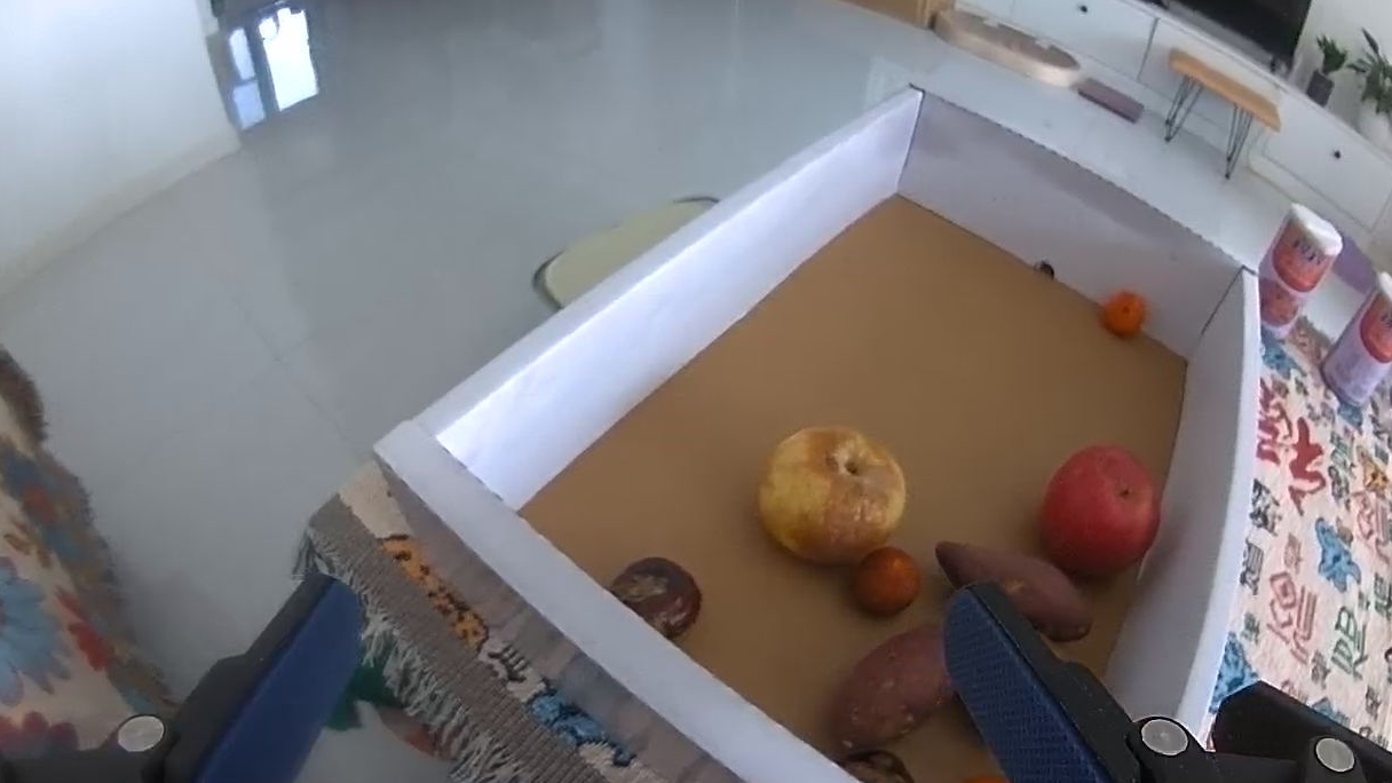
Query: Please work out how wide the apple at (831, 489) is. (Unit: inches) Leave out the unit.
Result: 2.6
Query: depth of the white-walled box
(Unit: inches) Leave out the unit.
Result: 11.3
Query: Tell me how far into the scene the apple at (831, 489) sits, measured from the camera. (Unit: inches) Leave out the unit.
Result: 11.6
